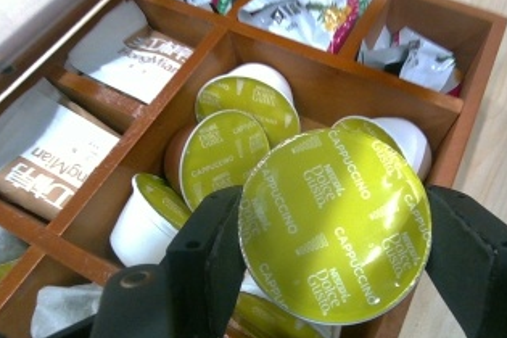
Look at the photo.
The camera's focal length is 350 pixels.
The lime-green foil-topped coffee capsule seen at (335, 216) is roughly 47 mm across.
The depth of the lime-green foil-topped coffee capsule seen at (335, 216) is 84 mm.
